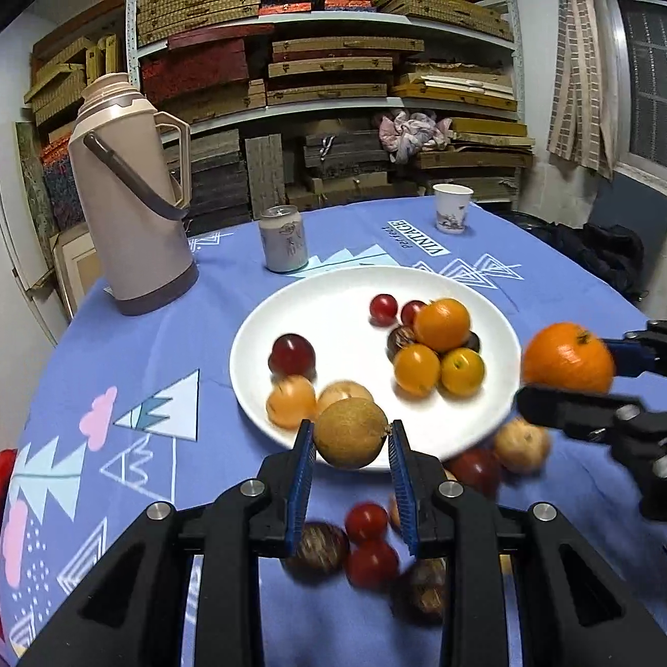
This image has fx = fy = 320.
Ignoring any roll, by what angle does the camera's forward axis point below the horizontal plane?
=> 39 degrees
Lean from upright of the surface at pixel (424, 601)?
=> 66 degrees
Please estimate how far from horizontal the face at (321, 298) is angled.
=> 35 degrees
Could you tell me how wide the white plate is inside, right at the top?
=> 25.0 centimetres
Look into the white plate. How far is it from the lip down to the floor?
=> 3.2 centimetres
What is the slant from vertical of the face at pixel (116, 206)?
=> 0 degrees
